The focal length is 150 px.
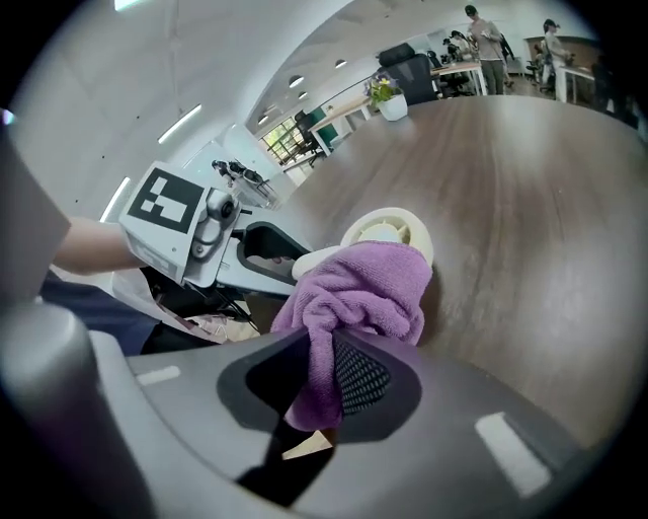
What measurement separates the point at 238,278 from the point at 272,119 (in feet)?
20.484

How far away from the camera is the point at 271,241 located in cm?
19.7

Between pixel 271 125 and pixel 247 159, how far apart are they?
1.473m

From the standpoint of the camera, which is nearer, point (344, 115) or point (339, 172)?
point (339, 172)

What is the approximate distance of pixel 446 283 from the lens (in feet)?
0.336

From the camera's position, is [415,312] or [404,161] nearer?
[415,312]

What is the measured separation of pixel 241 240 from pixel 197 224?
0.178 ft

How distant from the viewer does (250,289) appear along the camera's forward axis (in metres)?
0.138

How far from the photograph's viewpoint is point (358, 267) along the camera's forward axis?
102 millimetres

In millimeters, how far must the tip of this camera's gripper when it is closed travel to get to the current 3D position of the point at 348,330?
28

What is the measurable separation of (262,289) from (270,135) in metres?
6.125

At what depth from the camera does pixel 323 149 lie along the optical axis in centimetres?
217.0

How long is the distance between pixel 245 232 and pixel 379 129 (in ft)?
1.650

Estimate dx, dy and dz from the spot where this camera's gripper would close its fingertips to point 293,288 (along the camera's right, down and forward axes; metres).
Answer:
(-0.026, -0.016, 0.053)

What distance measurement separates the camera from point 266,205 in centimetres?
371.3

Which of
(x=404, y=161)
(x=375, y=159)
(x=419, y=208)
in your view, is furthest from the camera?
(x=375, y=159)

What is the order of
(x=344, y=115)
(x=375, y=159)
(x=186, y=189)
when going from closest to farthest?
(x=186, y=189) < (x=375, y=159) < (x=344, y=115)

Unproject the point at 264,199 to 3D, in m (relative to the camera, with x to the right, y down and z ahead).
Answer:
(-1.511, -1.382, 3.646)

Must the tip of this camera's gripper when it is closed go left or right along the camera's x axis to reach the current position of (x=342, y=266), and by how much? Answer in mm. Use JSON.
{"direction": "right", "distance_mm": 20}

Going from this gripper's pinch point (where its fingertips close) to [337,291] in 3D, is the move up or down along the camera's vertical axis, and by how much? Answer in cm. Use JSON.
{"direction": "up", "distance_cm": 2.6}

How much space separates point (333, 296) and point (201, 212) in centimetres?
12.8

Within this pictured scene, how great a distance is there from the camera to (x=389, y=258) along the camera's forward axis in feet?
0.317

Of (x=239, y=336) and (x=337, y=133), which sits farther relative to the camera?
(x=337, y=133)

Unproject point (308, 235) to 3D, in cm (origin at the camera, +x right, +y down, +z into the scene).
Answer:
(-2.7, -3.0, 25.9)

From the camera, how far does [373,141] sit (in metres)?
0.351

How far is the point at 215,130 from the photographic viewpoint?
326.1 centimetres

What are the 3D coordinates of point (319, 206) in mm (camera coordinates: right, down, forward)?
(-9, -94, 298)
